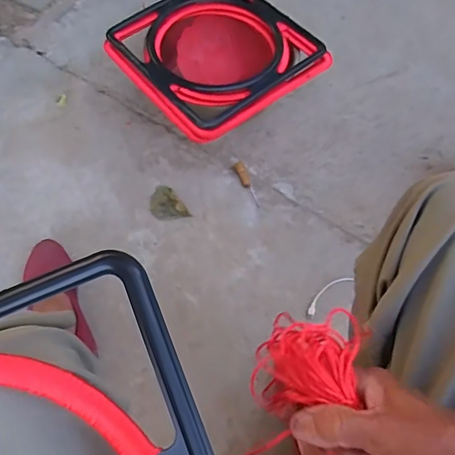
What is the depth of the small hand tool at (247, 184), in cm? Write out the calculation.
Edge pixels: (233, 163), (259, 207)
Actual size parallel to the image plane ≈ 10.2 cm
Size in the image = √((259 - 233)² + (207 - 163)²) = 51 px
Focal length ≈ 440 px
Distance = focal length · actual size / size in the image = 440 · 10.2 / 51 = 88.0 cm
